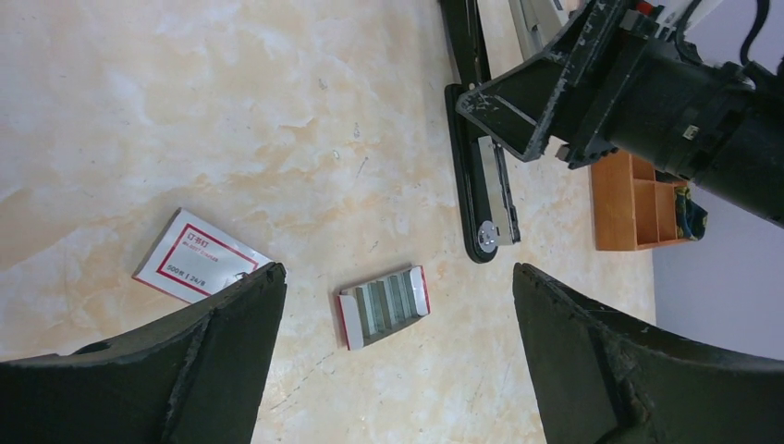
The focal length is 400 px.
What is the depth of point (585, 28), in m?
0.209
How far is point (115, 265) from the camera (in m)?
0.185
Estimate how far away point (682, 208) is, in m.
0.604
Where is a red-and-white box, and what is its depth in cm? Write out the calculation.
Position in the image: (197, 261)
Opposite edges: (184, 298), (222, 232)
Span in the image = √((222 - 184)² + (298 - 232)²) = 76 px
Actual span ≈ 3.7 cm
Depth = focal length × actual span / span in the image = 400 × 3.7 / 76 = 19.5 cm
